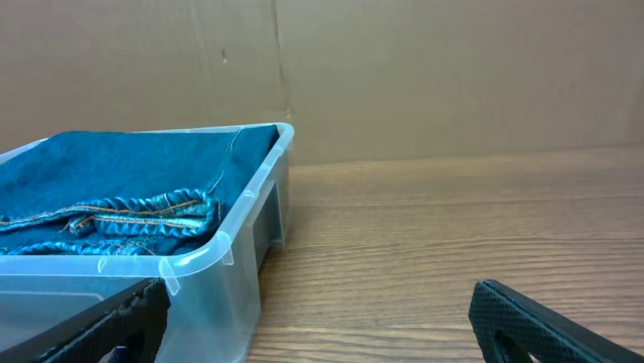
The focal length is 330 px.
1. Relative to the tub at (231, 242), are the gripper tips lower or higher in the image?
The gripper tips are lower in the image.
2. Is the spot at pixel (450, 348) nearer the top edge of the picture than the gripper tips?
No.
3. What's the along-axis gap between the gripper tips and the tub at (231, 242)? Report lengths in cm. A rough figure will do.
11 cm from the fingertips.
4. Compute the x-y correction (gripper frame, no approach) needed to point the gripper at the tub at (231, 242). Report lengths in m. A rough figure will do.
Go 0.06 m left and 0.06 m down.
